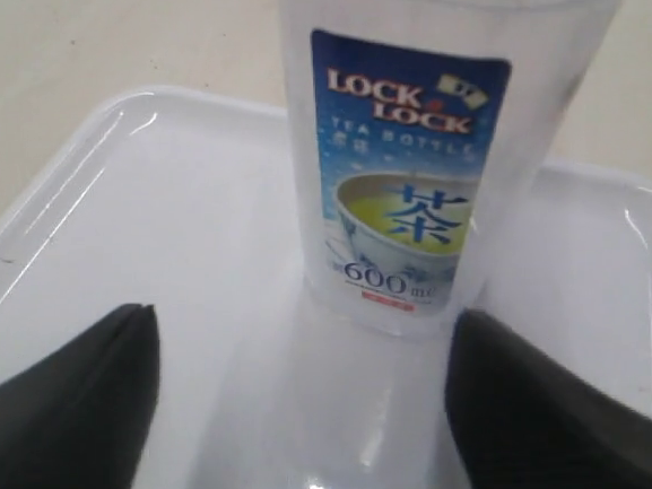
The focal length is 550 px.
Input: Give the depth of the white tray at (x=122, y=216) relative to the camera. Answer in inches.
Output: 9.1 in.
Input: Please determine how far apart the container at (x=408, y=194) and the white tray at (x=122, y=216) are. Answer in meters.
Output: 0.144 m.
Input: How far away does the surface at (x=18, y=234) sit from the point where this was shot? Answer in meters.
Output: 0.221 m.
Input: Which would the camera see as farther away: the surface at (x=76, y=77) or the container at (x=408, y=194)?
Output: The surface at (x=76, y=77).
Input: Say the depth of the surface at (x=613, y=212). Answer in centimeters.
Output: 22.5 cm.
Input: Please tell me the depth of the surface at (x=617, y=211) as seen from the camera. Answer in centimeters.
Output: 22.5 cm.
